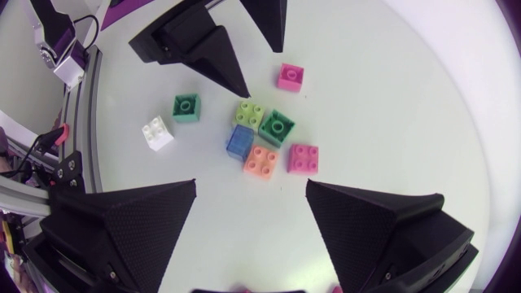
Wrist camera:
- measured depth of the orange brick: 0.198m
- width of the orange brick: 0.031m
